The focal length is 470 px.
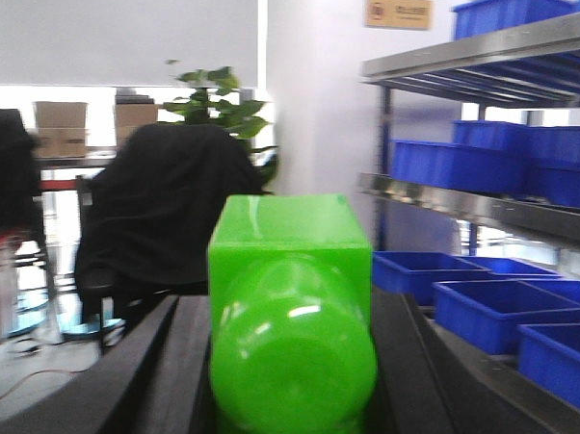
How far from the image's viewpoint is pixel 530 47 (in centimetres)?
135.3

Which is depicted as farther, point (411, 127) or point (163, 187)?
point (411, 127)

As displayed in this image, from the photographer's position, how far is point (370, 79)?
2.109m

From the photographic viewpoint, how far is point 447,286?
1881 mm

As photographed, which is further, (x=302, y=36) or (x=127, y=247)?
(x=302, y=36)

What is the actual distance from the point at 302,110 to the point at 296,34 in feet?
1.231

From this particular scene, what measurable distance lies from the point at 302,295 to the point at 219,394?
22 millimetres

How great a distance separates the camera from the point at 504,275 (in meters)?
2.073

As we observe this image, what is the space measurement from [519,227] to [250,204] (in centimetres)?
153.8

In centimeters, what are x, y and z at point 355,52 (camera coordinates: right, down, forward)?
(30.3, -75.9, 216.5)

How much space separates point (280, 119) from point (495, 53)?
4.266 feet

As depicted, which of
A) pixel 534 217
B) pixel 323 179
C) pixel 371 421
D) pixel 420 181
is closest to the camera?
pixel 371 421

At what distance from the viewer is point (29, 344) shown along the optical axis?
7.656 ft

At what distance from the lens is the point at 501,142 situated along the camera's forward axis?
1.968 m

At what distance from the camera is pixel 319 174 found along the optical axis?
225.3cm

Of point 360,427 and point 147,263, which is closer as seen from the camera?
point 360,427

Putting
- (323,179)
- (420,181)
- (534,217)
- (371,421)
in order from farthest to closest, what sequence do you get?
1. (323,179)
2. (420,181)
3. (534,217)
4. (371,421)

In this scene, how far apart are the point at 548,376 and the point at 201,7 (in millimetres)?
2383

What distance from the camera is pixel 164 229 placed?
157.0 centimetres

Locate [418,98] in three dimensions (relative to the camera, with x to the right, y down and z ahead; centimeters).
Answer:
(62.6, -57.8, 231.1)

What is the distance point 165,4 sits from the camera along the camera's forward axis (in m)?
2.565

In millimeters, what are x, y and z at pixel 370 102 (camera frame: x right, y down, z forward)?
(380, -543, 2234)

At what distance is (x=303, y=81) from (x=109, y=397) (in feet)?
7.528
